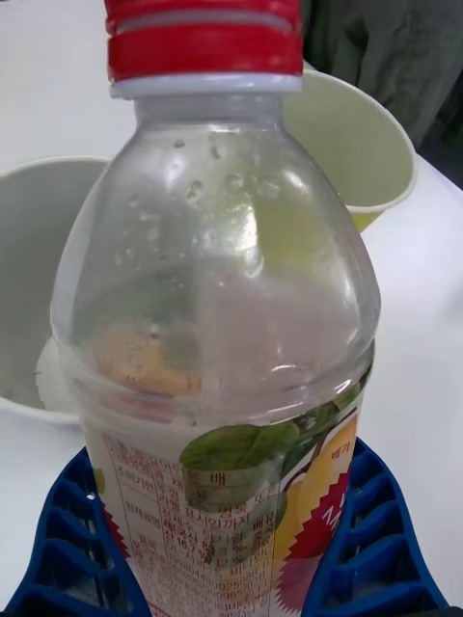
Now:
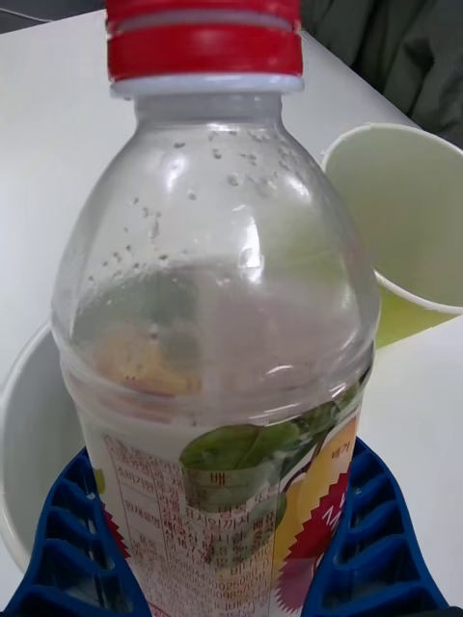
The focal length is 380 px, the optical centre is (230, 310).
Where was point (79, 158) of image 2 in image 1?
[39, 119]
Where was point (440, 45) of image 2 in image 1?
[372, 26]
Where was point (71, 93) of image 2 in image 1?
[33, 64]
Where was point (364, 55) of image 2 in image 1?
[312, 41]
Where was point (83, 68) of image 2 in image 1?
[45, 43]
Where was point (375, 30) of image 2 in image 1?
[320, 17]
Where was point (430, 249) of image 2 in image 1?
[350, 184]
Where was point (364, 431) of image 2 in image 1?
hidden
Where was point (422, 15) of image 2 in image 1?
out of view
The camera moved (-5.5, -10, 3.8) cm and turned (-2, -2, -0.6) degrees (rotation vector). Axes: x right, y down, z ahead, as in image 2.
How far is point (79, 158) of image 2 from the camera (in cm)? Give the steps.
Same point in image 1: (39, 119)
Lens distortion: small
Without the rotation = (39, 119) rotated by (2, 2, 0.6) degrees = (54, 104)
Disparity in y = 104 - 158 = -54 px
Pixels from centre = 104 - 310 = -206 px
Depth = (focal length * move down - pixels from centre * move ahead) / disparity = (380 * (-10) - (-206) * 3.8) / (-54) = (-3800 - (-782.8)) / (-54) = -3017.2 / (-54) = 55.9 cm
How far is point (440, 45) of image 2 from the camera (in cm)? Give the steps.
Same point in image 1: (372, 26)
Lens distortion: small
Without the rotation = (372, 26) rotated by (2, 2, 0.6) degrees = (395, 2)
Disparity in x = 395 - 440 = -45 px
Pixels from centre = 395 - 230 = 165 px
Depth = (focal length * move right - pixels from centre * move ahead) / disparity = (380 * (-5.5) - 165 * 3.8) / (-45) = (-2090 - 627) / (-45) = -2717 / (-45) = 60.4 cm
